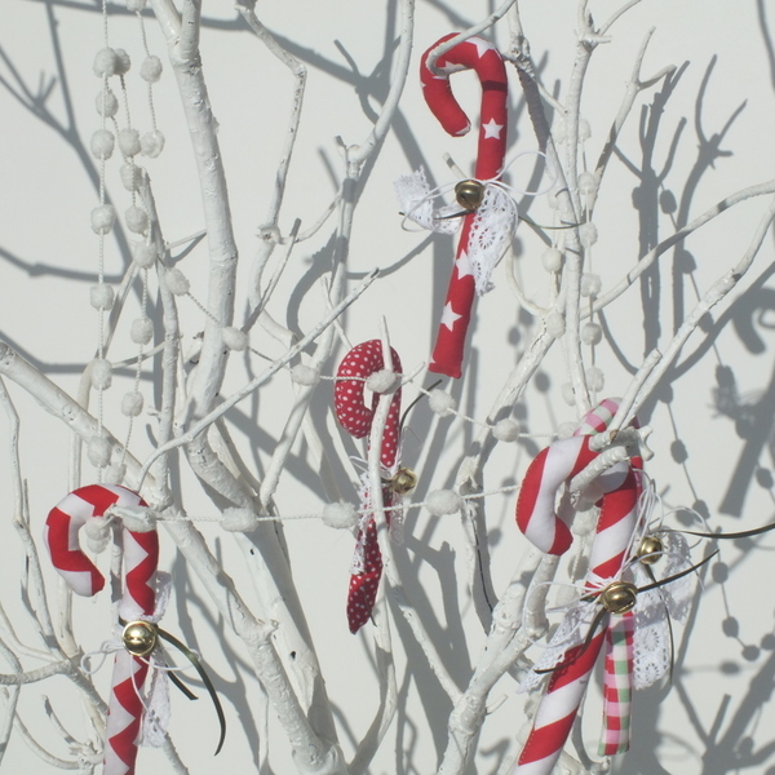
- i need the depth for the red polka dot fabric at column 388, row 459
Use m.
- About 0.735 metres
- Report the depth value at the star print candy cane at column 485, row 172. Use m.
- About 0.679 metres
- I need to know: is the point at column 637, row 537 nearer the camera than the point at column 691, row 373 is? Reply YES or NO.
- YES
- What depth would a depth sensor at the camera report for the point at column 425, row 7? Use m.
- About 0.872 metres
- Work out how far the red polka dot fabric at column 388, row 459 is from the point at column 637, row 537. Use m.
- About 0.150 metres
